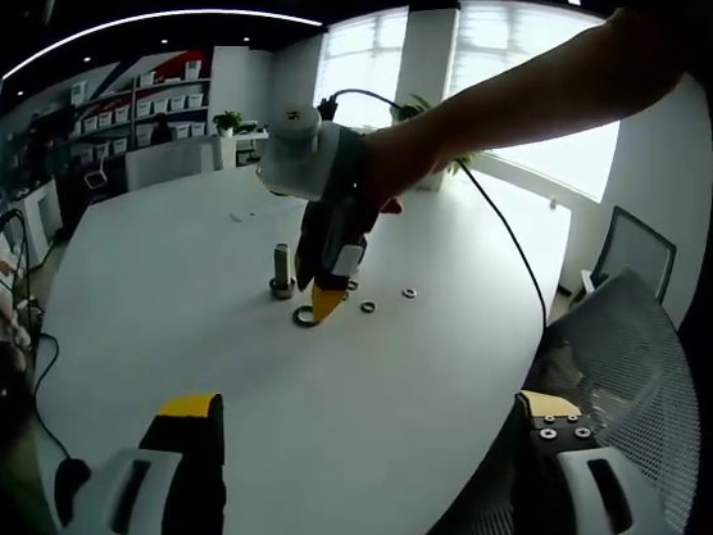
Estimate the real-world distance between the large washer @ (304, 317) and the bolt @ (282, 270). Report lengths in inches. Approx. 2.5 in.
Distance of the surface at (295, 415) from the lens, in inches? Approx. 8.1 in.
Need depth of the bolt @ (282, 270) from the camera. Report lengths in inches. Approx. 12.9 in.
The surface at (336, 126) is less than 5.4 in from camera, true? Write 1 for yes and 0 for no. 0
Is distance camera to the large washer @ (304, 317) smaller than 30 in? Write 1 for yes and 0 for no. 1
